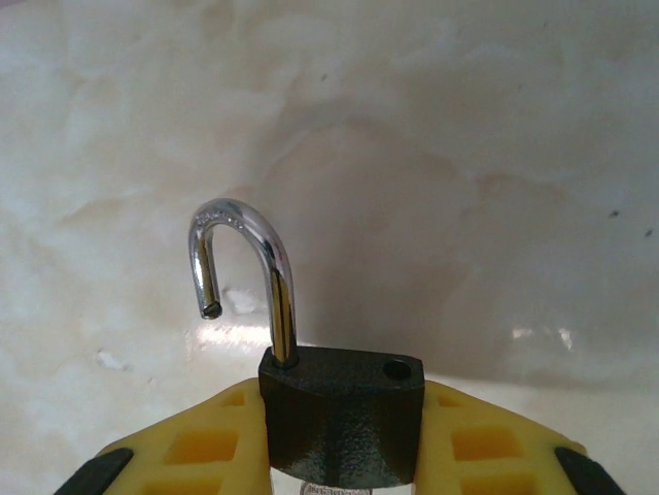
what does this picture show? An open dark padlock with a silver shackle, gripped between two yellow fingers over a shiny beige marbled surface.
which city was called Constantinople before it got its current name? Istanbul was formerly called Constantinople.
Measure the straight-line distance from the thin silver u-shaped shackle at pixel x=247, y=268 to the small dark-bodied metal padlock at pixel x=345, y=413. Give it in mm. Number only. 46
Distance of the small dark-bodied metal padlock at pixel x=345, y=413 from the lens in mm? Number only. 76
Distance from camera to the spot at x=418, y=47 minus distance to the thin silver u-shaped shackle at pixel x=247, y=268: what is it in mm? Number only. -23
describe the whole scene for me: A padlock with a dark body and a shiny silver shackle is held between two yellow gripper fingers with black parts on their outer sides. The shackle is open, with its free end out of the hole in the body. Behind it is a glossy beige marble-patterned surface with soft shadows, light reflections and a few dark specks.
